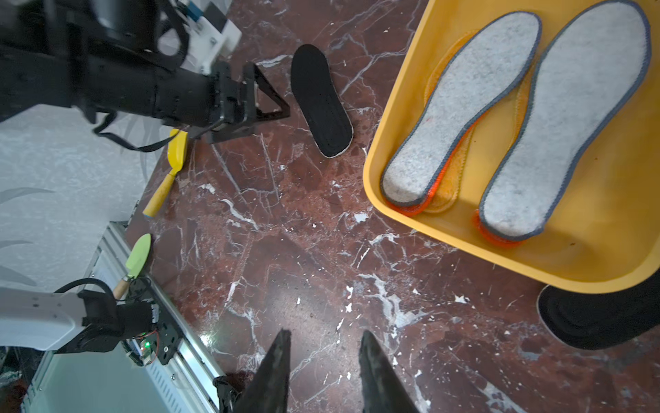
the yellow-orange insole at (x=450, y=183) horizontal side vs hand - right
the storage box at (x=396, y=118) left/right of gripper - right
Camera frame vertical offset sign from the gripper's centerline for the storage box at (x=396, y=118) - up
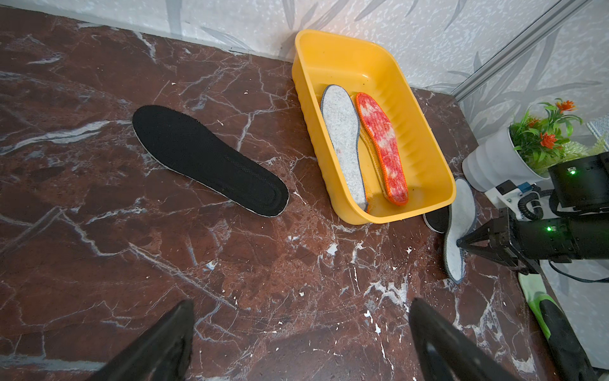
the black insole at (x=207, y=158) horizontal side vs hand - left
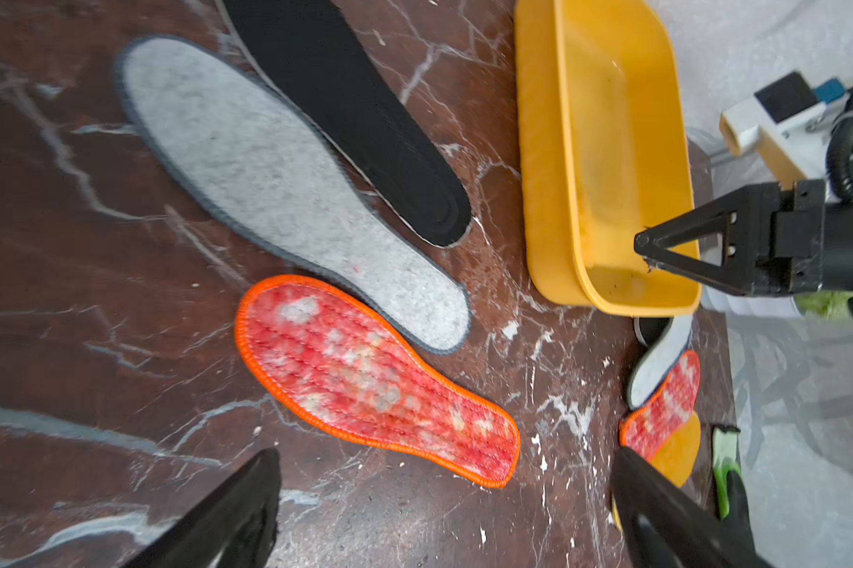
the red-orange insole at (x=376, y=378) horizontal side vs hand - left
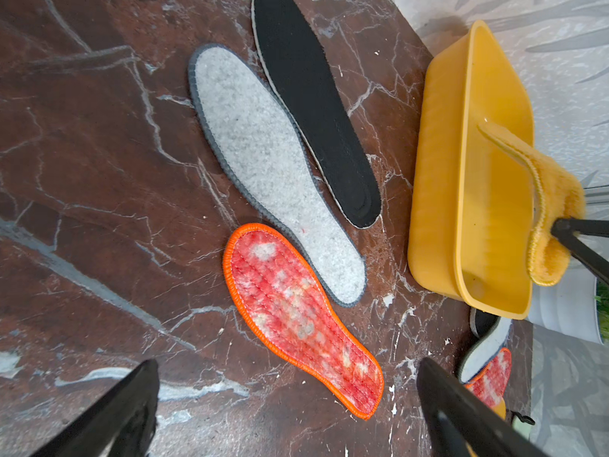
the red-orange insole at (x=301, y=316) horizontal side vs hand - right
